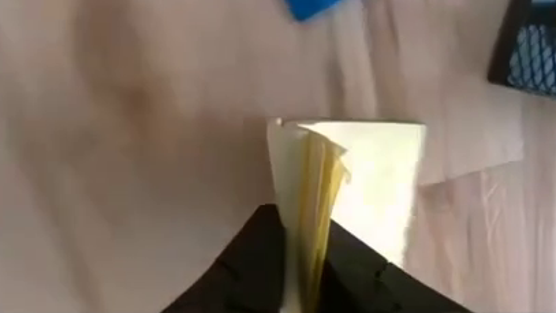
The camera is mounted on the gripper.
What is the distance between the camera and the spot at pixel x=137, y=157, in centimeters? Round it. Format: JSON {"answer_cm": 11}
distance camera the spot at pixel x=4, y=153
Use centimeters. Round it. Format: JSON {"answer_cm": 11}
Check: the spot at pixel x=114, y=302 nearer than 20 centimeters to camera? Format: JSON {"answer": true}
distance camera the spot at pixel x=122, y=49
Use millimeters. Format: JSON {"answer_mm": 104}
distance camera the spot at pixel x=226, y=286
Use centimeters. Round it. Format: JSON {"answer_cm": 7}
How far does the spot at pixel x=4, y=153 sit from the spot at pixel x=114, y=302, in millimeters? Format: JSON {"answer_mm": 49}
